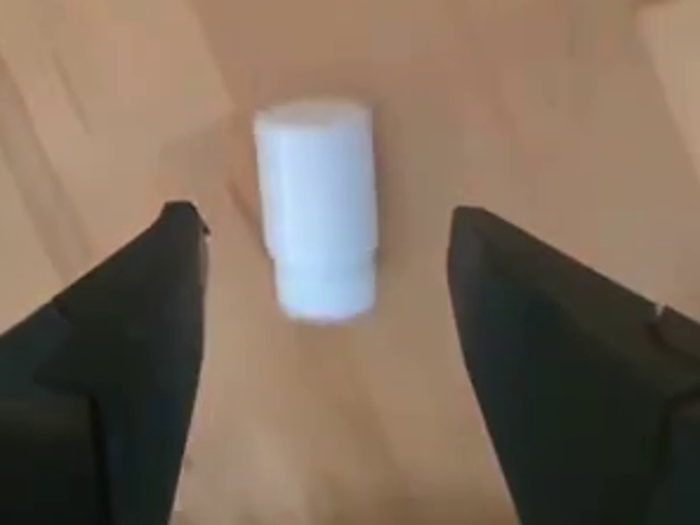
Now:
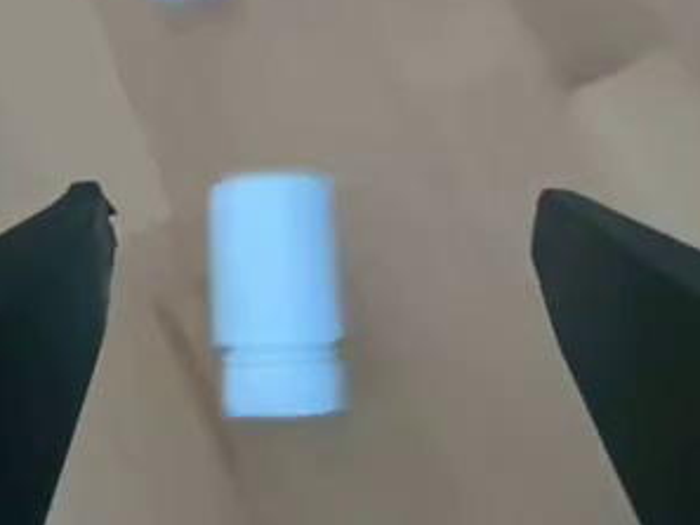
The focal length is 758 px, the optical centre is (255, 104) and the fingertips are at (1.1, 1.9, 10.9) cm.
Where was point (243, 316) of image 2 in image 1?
[292, 242]
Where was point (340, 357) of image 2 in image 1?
[375, 263]
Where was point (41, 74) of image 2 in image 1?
out of view
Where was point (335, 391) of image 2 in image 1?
[370, 293]
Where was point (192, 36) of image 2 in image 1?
out of view
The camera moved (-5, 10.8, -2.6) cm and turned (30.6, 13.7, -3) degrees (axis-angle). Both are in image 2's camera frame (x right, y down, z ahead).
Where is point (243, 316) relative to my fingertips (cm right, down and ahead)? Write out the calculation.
In image 1: (292, 242)
Lens distortion: small
Corrected for the turn = (292, 242) rotated by (-30.6, -13.7, 3) degrees = (64, 770)
Parallax in y = 770 - 316 = 454 px
Pixels from centre = 770 - 104 = 666 px
Depth = (focal length * move down - pixels from centre * move ahead) / parallax = (758 * 10.8 - 666 * (-2.6)) / 454 = (8186.4 - (-1731.6)) / 454 = 9918 / 454 = 21.8 cm
Right of the camera = (x - centre x) * depth / focal length = (243 - 255) * 21.8 / 758 = -0.3 cm
Down from the camera = (y - centre y) * depth / focal length = (316 - 104) * 21.8 / 758 = 6.1 cm
From the fingertips = (right, down, depth) - fingertips = (-0.3, 6.1, 21.8) - (1.1, 1.9, 10.9) = (-1.4, 4.2, 10.9) cm
Between the fingers? no
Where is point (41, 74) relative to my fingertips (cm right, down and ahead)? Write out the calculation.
In image 1: out of view, so can't triangulate
Depth by eye ≈ 29.6 cm
Right of the camera = (x - centre x) * depth / focal length = (41 - 255) * 29.6 / 758 = -8.4 cm
Down from the camera = (y - centre y) * depth / focal length = (74 - 104) * 29.6 / 758 = -1.2 cm
From the fingertips = (right, down, depth) - fingertips = (-8.4, -1.2, 29.6) - (1.1, 1.9, 10.9) = (-9.5, -3.1, 18.7) cm
Between the fingers? no
